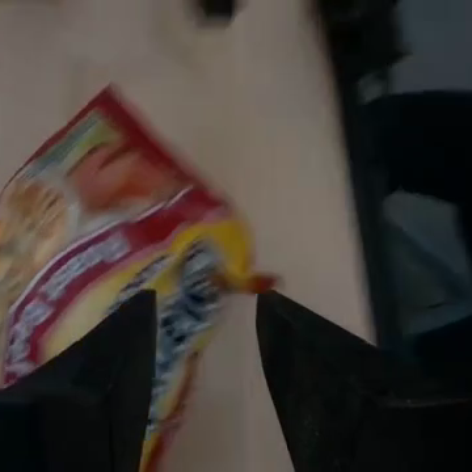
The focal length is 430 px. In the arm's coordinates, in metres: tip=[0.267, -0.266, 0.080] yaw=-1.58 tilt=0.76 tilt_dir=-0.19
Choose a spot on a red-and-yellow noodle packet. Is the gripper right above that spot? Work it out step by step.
Red-and-yellow noodle packet: pixel (109, 227)
Spot straight below the gripper: (189, 335)
Error right in the image ≈ -0.027 m
Error up in the image ≈ 0.037 m
Image right, in the arm's axes = (cos(yaw), sin(yaw)) = (cos(-1.58), sin(-1.58)) = (-0.009, -1.000)
Image up, in the arm's axes = (-sin(yaw), cos(yaw)) = (1.000, -0.009)
Move = error right * image right + error up * image up = -0.027 * (-0.009, -1.000) + 0.037 * (1.000, -0.009) = (0.037, 0.027) m
New position = tip + move = (0.267, -0.266) + (0.037, 0.027) = (0.304, -0.239) m
Distance to move = sqrt(0.037^2 + 0.027^2) = 0.046 m
Lined up (within 0.02 m)? 0.046 >= 0.02, so no
